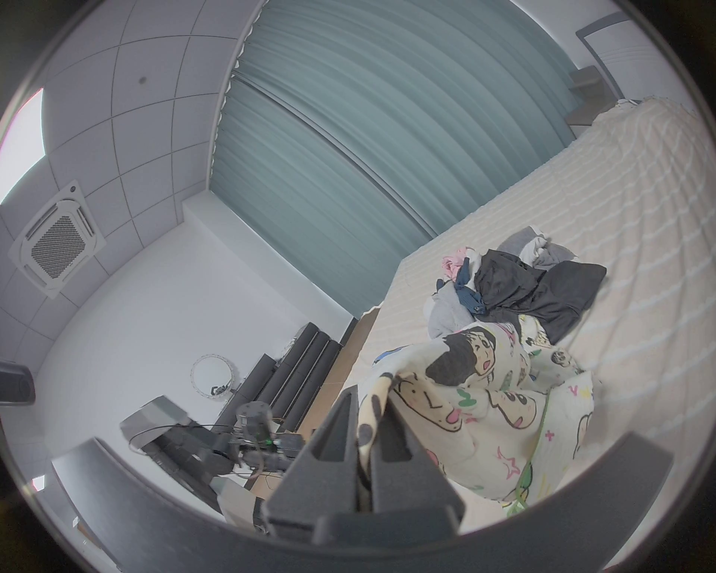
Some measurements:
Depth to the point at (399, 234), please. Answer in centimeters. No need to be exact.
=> approximately 169 cm
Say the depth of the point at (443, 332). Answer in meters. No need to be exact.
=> approximately 0.54 m
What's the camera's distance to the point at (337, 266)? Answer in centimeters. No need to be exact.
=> approximately 226 cm
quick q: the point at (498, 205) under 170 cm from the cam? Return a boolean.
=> true
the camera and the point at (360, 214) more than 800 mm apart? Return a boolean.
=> true
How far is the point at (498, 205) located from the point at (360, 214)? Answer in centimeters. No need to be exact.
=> approximately 116 cm
